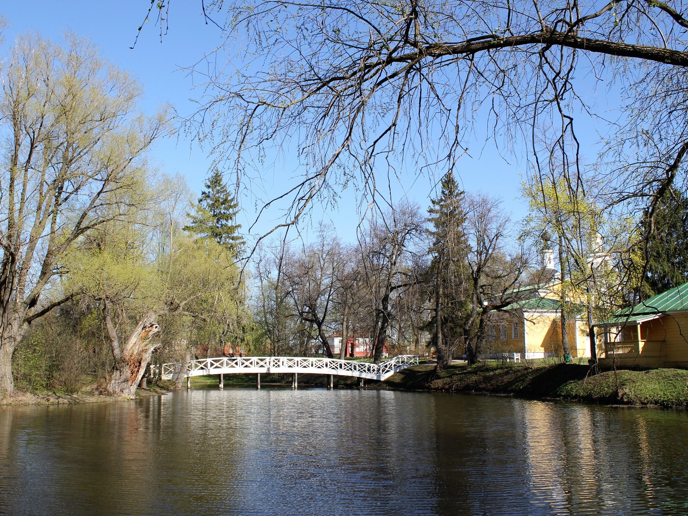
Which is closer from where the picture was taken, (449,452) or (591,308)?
(449,452)

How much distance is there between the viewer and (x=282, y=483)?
8785 millimetres

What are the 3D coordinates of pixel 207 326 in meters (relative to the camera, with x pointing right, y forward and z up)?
(-6.18, 27.27, -3.09)

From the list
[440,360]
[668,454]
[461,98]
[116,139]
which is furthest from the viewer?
[440,360]

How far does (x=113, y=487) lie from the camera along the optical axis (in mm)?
8430

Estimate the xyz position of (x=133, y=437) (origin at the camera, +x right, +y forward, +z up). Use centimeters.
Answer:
(-472, 1343, -402)

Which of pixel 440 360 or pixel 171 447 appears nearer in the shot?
pixel 171 447

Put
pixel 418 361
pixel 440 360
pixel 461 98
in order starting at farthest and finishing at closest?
pixel 418 361 → pixel 440 360 → pixel 461 98

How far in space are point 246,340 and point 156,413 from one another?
569 inches

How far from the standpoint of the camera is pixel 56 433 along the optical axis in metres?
13.9

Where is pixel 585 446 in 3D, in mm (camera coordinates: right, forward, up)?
(4756, 11945, -3711)

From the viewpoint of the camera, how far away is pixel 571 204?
13.3 feet

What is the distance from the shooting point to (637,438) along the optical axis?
42.0 feet

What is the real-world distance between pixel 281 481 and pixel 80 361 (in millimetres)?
18400

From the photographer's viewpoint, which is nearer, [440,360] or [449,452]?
[449,452]

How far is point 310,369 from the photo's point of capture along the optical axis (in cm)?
3838

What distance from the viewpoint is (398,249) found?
3757mm

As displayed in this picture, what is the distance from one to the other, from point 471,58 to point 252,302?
3546cm

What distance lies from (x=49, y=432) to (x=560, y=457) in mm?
11219

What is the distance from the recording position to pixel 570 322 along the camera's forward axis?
124ft

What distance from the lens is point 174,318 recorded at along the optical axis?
26550 mm

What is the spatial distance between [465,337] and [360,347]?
38.1 m

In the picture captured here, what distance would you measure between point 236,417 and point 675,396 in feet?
46.2
